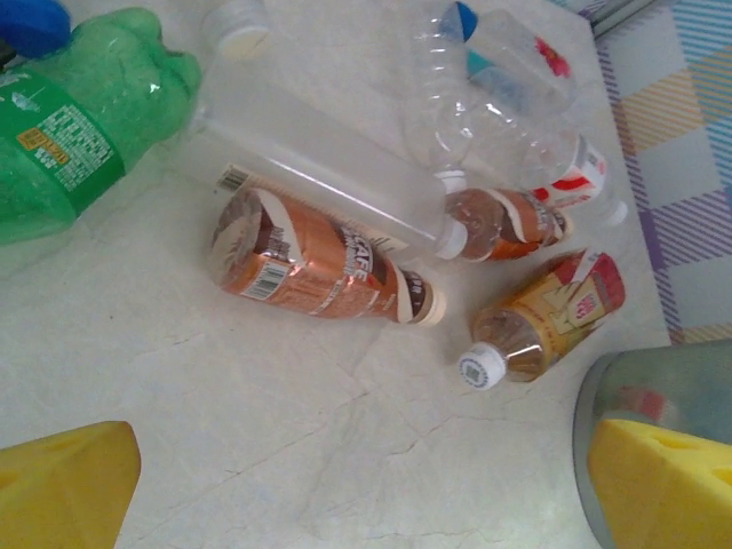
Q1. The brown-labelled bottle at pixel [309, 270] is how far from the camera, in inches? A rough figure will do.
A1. 9 inches

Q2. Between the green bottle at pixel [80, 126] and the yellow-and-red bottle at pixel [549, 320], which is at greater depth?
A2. the yellow-and-red bottle

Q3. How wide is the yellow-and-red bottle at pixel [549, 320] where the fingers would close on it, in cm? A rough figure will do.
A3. 6 centimetres

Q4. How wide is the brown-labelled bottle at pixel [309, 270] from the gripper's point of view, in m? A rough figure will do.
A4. 0.05 metres

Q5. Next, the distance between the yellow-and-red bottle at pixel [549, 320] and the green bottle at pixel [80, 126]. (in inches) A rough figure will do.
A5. 12 inches

